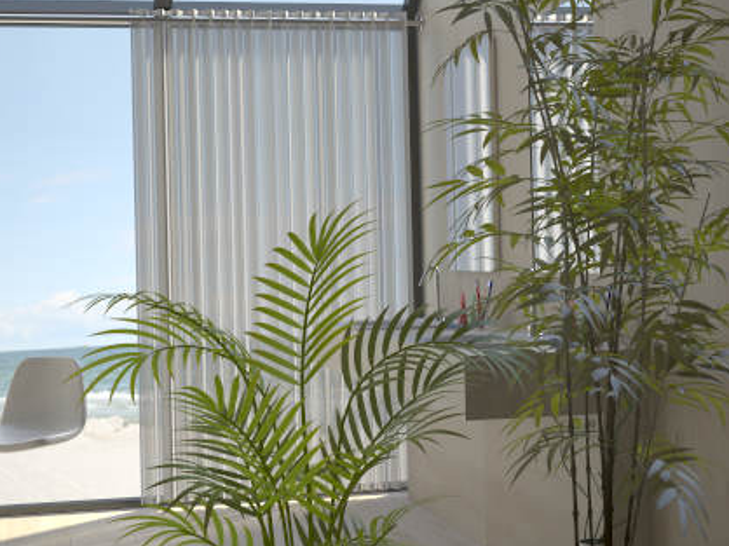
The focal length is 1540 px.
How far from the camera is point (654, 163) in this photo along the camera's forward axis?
3.25 m

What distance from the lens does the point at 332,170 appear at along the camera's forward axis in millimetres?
6648

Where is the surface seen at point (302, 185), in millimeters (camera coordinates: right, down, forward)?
(-264, -375, 6617)

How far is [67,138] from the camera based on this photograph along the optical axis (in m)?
16.6

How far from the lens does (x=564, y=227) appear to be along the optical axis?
3.01 m

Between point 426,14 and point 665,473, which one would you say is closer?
point 665,473

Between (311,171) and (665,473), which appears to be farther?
(311,171)

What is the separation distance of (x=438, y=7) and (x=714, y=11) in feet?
8.98

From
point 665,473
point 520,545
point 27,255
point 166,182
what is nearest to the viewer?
point 665,473

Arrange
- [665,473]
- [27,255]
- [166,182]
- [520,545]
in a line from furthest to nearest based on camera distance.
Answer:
[27,255] > [166,182] > [520,545] > [665,473]

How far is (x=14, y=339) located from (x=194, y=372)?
34.1ft

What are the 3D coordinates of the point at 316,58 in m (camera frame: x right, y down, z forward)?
(-0.20, -0.92, 6.62)

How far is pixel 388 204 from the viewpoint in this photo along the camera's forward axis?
6708mm

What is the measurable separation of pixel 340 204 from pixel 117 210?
10318mm

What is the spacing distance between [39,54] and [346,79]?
10579 millimetres

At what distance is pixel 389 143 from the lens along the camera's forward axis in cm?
668

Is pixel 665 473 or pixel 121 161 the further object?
pixel 121 161

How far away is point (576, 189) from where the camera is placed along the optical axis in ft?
10.4

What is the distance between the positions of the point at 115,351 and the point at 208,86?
10.5m

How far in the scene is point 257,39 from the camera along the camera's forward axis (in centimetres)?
662

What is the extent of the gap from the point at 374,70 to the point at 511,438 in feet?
6.99

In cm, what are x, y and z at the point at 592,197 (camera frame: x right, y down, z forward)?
(44, -14, 296)

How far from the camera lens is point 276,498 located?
2833 millimetres
